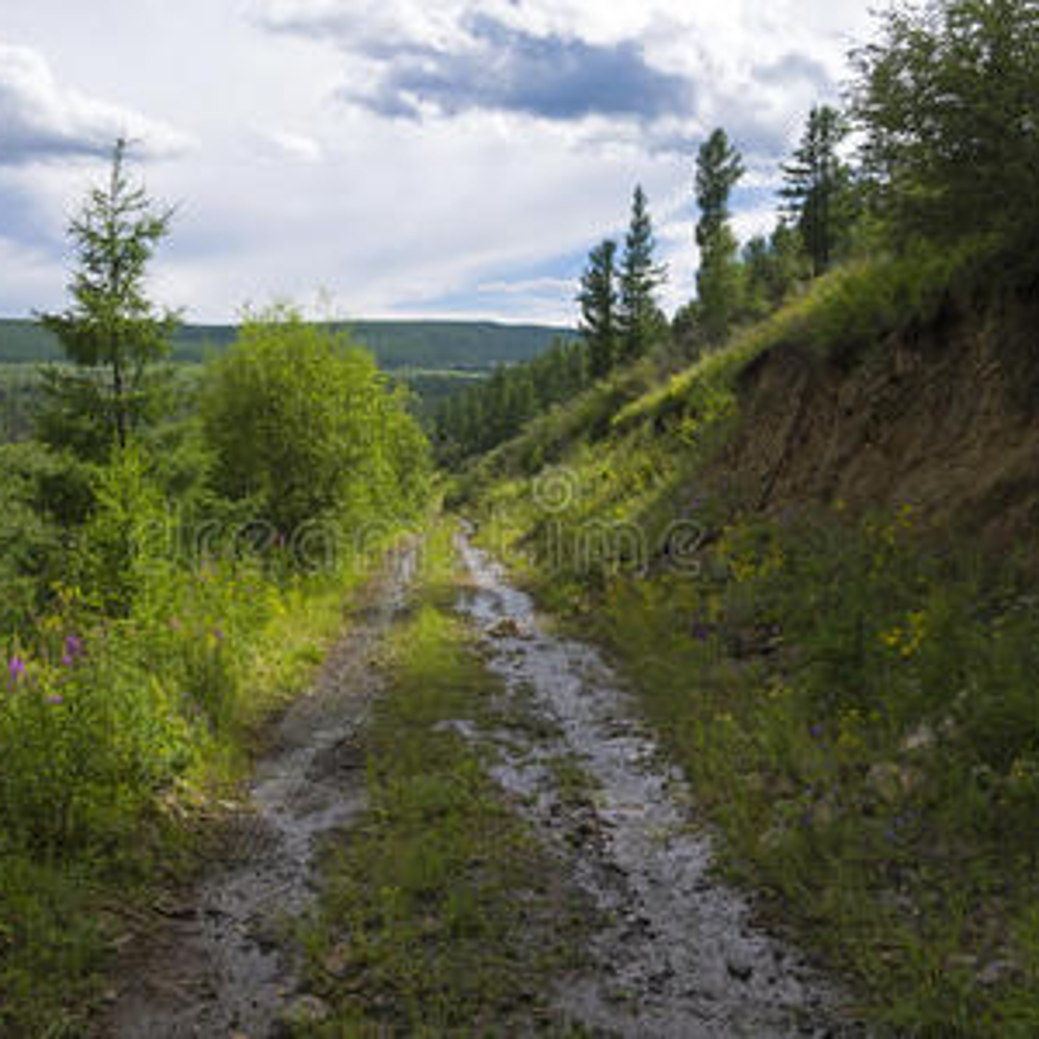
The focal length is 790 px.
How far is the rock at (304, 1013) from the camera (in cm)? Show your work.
Opposite edges: (280, 1015), (330, 1015)
Actual size ≈ 26.5 cm
Size in the image = 330 − 280 = 50 px
Distance = focal length × actual size ÷ size in the image = 790 × 26.5 ÷ 50 = 418.7 cm
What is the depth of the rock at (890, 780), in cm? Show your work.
Opposite edges: (867, 780), (915, 780)
Actual size ≈ 35.8 cm
Size in the image = 915 − 867 = 48 px
Distance = focal length × actual size ÷ size in the image = 790 × 35.8 ÷ 48 = 589.2 cm
